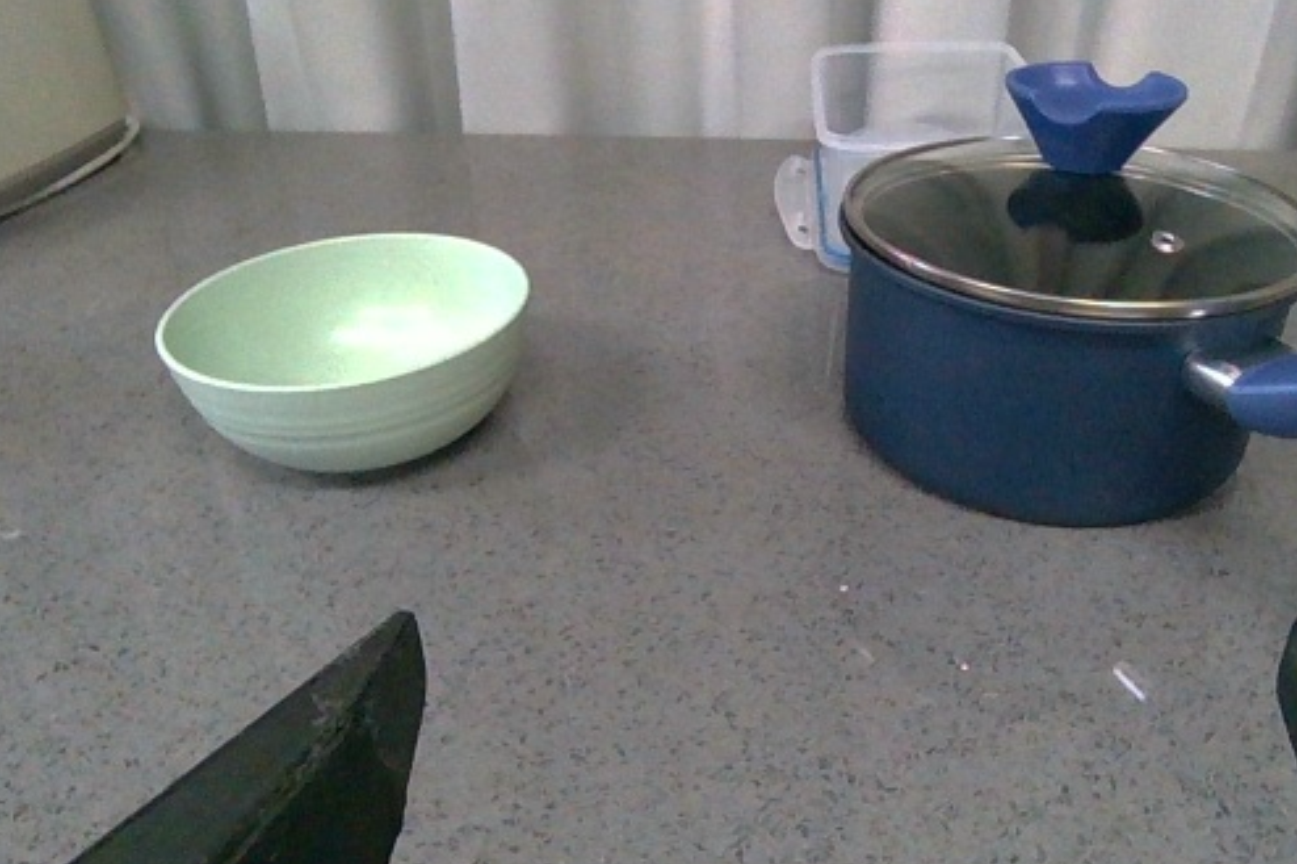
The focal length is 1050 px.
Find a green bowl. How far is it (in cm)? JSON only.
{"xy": [350, 353], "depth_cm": 45.4}
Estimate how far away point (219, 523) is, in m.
0.37
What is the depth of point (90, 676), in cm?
30.9
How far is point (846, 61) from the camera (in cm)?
72.1
